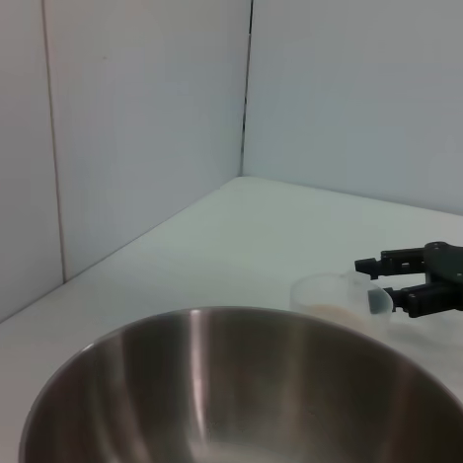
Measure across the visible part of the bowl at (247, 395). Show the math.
Actual span ≈ 21.3 cm
Edge pixels: (41, 390), (448, 390)
Apparent span = 448 - 41 = 407 px
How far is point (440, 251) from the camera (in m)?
0.487
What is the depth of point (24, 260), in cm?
54.1
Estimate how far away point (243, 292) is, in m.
0.586
